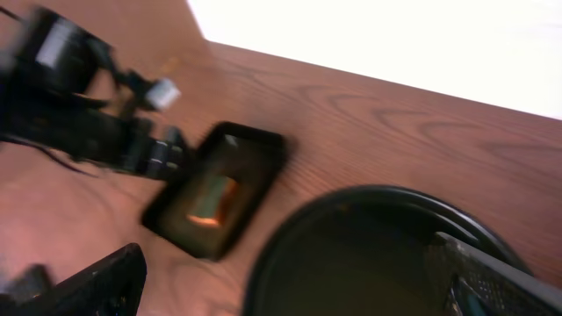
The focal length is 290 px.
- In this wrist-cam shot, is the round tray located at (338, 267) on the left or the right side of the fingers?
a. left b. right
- b. right
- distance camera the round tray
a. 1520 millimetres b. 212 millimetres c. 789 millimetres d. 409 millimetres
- d. 409 millimetres
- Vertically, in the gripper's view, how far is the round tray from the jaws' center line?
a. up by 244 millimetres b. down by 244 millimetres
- b. down by 244 millimetres
